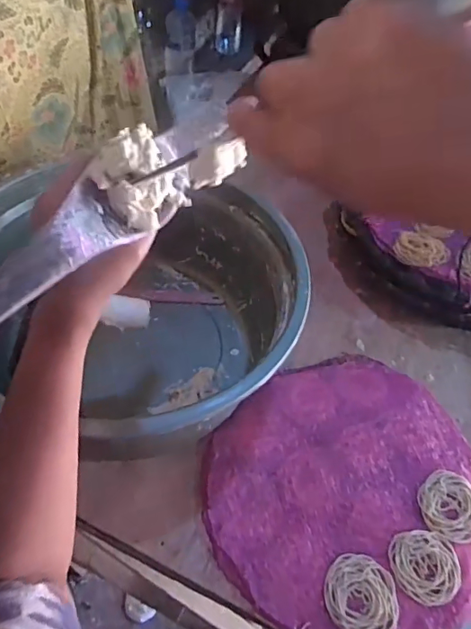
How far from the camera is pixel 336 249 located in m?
0.861

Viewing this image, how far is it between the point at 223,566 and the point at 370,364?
1.132 ft

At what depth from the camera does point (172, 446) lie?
64.2 centimetres

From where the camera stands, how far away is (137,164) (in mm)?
351

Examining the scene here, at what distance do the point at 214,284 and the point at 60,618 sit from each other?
0.525 metres

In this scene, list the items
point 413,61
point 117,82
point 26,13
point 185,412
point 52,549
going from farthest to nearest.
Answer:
point 117,82 → point 26,13 → point 185,412 → point 52,549 → point 413,61

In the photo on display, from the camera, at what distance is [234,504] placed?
1.892 ft

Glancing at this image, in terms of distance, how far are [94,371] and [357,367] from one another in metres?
0.368

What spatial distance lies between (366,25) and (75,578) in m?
1.554

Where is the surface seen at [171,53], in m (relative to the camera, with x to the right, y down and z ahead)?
(-0.151, -0.614, 1.190)

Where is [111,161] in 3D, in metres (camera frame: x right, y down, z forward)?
(-0.085, -0.106, 0.349)

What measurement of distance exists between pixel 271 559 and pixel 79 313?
1.144 feet

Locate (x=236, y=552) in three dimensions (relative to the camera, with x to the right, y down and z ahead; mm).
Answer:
(1, 258, 548)

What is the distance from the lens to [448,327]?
0.791 metres

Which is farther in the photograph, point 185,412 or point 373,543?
point 373,543

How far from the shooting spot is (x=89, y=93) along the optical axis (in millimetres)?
797

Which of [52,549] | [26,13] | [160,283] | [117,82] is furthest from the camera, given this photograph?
[117,82]

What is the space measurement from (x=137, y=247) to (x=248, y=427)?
34.0 cm

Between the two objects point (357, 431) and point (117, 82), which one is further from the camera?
point (117, 82)

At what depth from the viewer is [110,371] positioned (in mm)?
682

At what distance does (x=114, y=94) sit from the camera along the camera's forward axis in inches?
33.98

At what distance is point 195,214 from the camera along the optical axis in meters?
0.752

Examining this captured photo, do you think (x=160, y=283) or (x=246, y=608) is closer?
(x=246, y=608)
